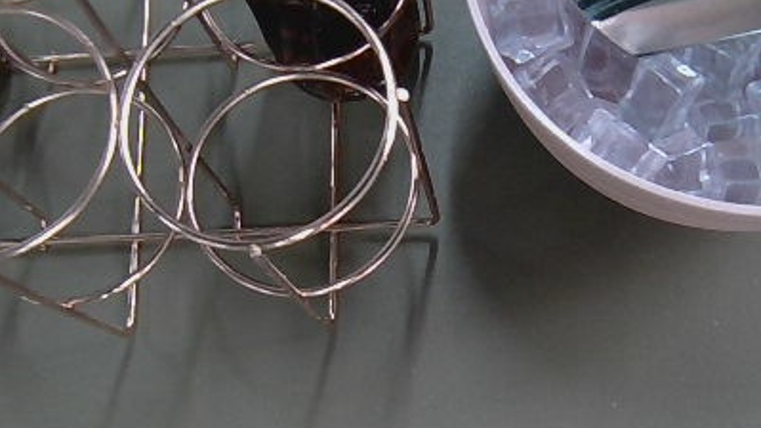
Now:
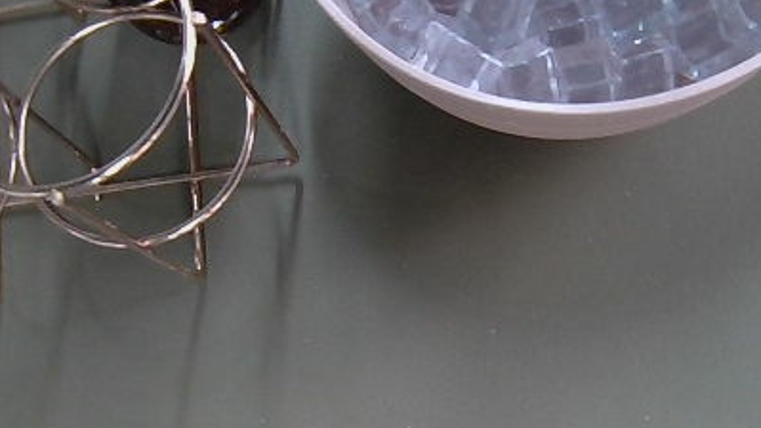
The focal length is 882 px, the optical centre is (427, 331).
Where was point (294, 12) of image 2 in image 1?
[440, 78]
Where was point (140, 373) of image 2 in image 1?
[265, 412]
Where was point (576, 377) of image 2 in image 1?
out of view
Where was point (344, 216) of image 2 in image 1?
[475, 278]
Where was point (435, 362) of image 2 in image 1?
out of view
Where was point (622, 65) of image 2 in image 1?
out of view
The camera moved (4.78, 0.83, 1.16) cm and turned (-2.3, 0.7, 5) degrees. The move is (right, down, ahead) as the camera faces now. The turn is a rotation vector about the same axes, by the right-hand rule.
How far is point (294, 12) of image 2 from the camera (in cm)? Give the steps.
Match in image 1: (440, 78)
Lens distortion: small
Corrected for the turn = (440, 78) rotated by (2.3, -0.7, -5) degrees = (405, 40)
Disparity in x = 405 - 294 = 111 px
Pixels from centre = 405 - 427 = -22 px
Depth = (focal length * move right - pixels from centre * move ahead) / disparity = (882 * 4.78 - (-22) * 1.16) / 111 = (4215.96 - (-25.52)) / 111 = 4241.48 / 111 = 38.2 cm
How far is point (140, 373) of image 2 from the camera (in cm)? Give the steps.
Match in image 1: (265, 412)
Lens distortion: small
Corrected for the turn = (265, 412) rotated by (2.3, -0.7, -5) degrees = (261, 391)
Disparity in x = 261 - 140 = 121 px
Pixels from centre = 261 - 427 = -166 px
Depth = (focal length * move right - pixels from centre * move ahead) / disparity = (882 * 4.78 - (-166) * 1.16) / 121 = (4215.96 - (-192.56)) / 121 = 4408.52 / 121 = 36.4 cm
